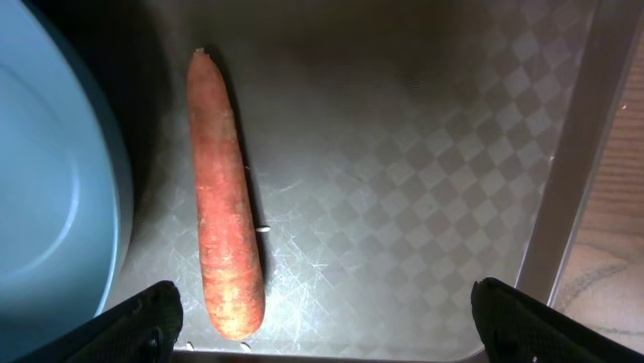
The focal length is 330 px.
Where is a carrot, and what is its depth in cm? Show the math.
Position in the image: (228, 256)
Edges: (206, 55), (239, 339)
Size in pixels = sqrt((239 - 206)^2 + (339 - 55)^2) = 286 px
Physical size: about 13.2 cm
Distance = focal length * physical size / size in pixels = 330 * 13.2 / 286 = 15.2 cm
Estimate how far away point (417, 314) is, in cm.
19.4
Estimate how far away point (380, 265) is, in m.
0.184
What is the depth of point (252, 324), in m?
0.158
